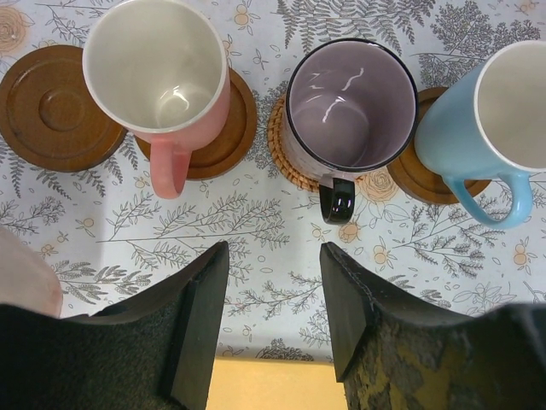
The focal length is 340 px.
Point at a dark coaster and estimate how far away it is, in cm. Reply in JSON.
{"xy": [54, 125], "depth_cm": 28.7}
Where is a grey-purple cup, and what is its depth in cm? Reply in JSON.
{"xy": [351, 107], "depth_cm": 29.6}
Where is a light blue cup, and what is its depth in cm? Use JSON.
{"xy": [482, 131], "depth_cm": 20.1}
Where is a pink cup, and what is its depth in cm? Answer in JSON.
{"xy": [156, 72], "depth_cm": 25.5}
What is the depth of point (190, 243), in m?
0.298
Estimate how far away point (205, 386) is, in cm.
10.4
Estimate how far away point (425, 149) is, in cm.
28.1
